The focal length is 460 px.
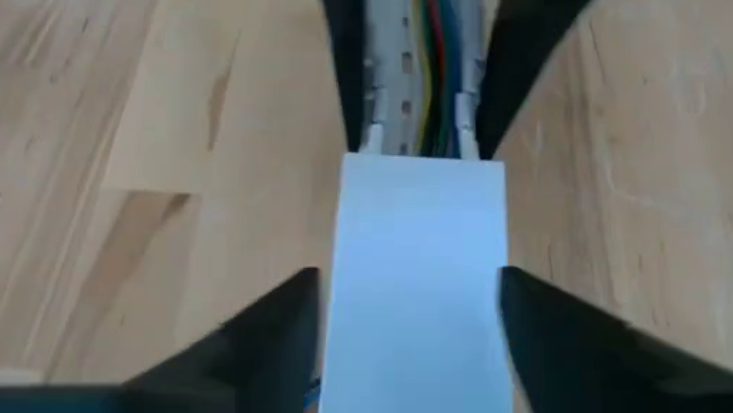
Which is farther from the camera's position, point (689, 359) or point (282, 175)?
point (282, 175)

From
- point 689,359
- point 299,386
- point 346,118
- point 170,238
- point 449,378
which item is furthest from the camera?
point 170,238

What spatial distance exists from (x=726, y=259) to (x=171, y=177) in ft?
0.766

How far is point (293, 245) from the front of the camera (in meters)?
0.185

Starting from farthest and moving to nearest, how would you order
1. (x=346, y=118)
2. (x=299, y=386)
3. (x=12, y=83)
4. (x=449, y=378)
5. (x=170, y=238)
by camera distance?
1. (x=12, y=83)
2. (x=170, y=238)
3. (x=346, y=118)
4. (x=449, y=378)
5. (x=299, y=386)

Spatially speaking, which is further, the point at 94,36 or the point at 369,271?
the point at 94,36

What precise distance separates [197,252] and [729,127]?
0.804ft

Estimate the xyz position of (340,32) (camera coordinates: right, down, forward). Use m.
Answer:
(-0.008, -0.052, 0.140)

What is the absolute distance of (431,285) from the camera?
0.426 ft

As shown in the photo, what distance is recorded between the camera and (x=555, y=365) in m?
0.080

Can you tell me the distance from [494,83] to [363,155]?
0.164 ft

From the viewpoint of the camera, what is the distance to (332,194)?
0.638ft

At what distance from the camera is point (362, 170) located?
0.468 feet

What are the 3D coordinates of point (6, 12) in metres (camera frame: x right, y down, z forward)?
(-0.176, -0.095, 0.229)

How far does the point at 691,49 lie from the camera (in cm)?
23.3

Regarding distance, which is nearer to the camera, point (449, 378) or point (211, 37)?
point (449, 378)

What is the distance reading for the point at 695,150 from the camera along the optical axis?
209mm

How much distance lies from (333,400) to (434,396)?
26mm

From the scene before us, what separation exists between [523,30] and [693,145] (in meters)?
0.125

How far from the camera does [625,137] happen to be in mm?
211

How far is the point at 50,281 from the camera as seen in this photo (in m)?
0.176

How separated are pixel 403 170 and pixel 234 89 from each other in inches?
4.34

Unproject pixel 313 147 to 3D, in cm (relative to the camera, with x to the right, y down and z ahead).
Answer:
(-2.3, -2.6, 20.3)
